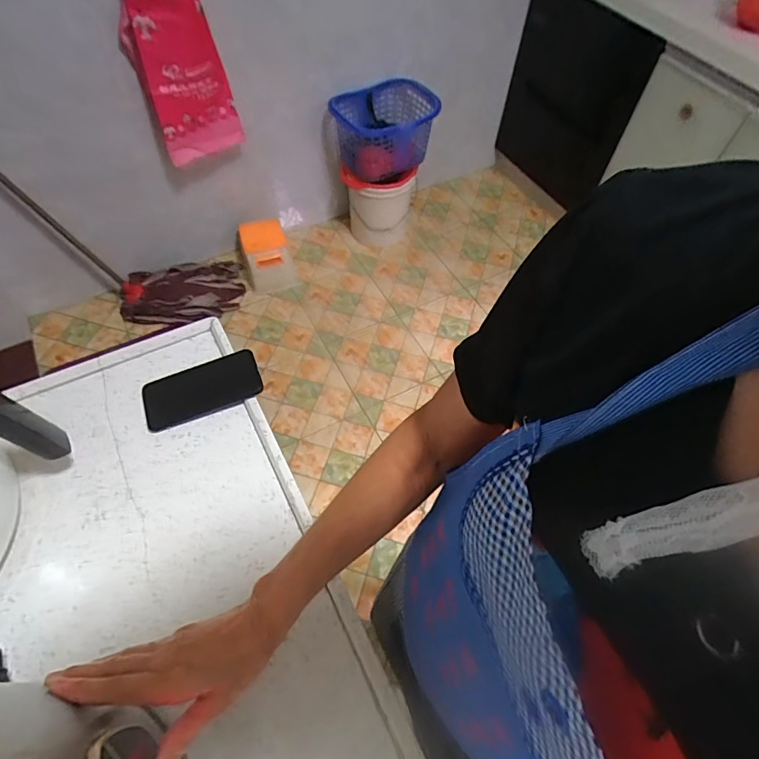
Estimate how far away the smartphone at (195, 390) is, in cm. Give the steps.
Edge pixels: (144, 411), (259, 370)
Actual span across the view ≈ 16.2 cm
Span in the image = sqrt((259 - 144)^2 + (411 - 370)^2) = 122 px
Focal length ≈ 470 px
Depth = focal length * actual span / span in the image = 470 * 16.2 / 122 = 62.4 cm
